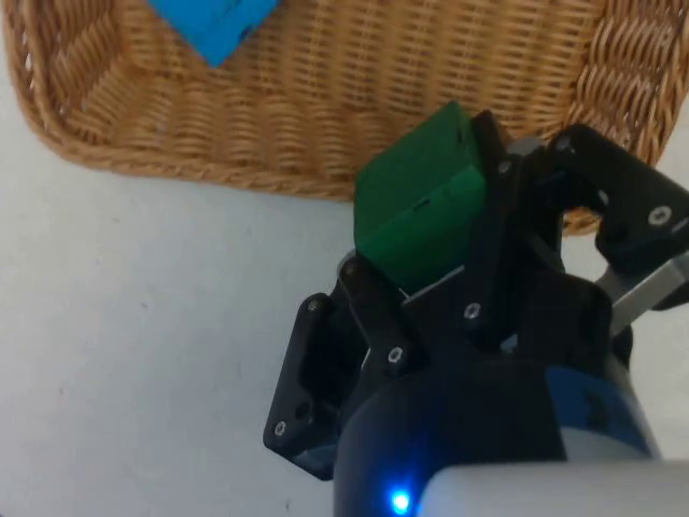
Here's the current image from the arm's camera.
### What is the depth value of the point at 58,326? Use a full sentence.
The point at 58,326 is at a depth of 0.462 metres.

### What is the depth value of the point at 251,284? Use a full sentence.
The point at 251,284 is at a depth of 0.442 metres.

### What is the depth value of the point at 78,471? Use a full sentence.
The point at 78,471 is at a depth of 0.562 metres.

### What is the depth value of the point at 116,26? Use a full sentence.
The point at 116,26 is at a depth of 0.326 metres.

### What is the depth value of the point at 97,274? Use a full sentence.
The point at 97,274 is at a depth of 0.435 metres.

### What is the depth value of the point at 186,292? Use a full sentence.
The point at 186,292 is at a depth of 0.445 metres.

